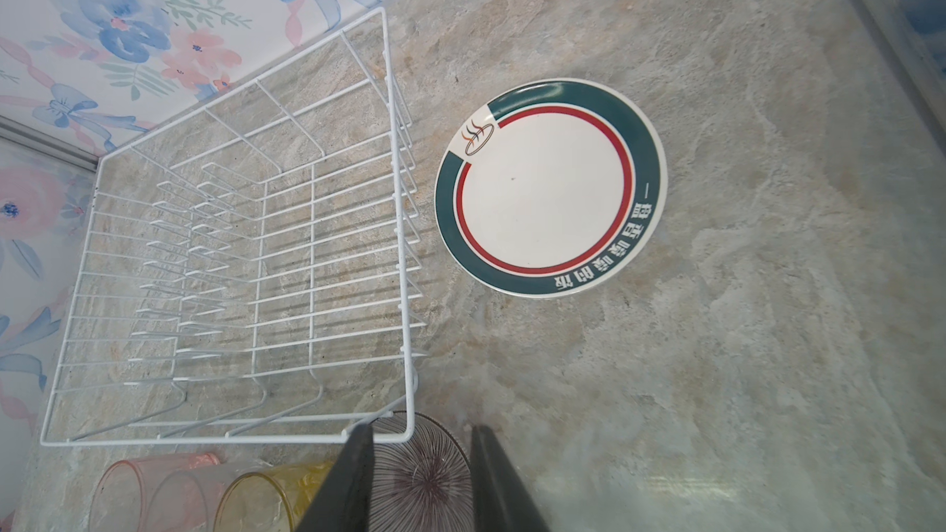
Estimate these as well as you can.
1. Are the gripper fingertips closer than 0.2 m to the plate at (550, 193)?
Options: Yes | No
No
